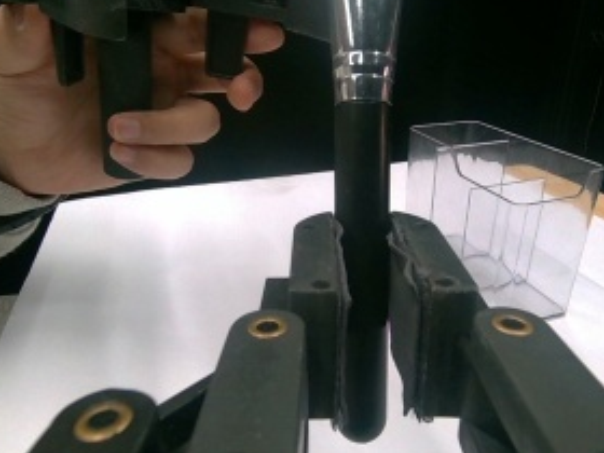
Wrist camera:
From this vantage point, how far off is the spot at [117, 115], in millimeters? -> About 212 millimeters
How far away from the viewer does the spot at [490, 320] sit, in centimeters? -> About 6.9 centimeters
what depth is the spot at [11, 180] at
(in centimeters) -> About 25.5 centimeters
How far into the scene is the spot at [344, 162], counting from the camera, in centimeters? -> About 8.6 centimeters
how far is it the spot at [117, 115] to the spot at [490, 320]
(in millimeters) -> About 191 millimeters
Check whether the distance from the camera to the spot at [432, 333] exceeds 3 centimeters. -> Yep
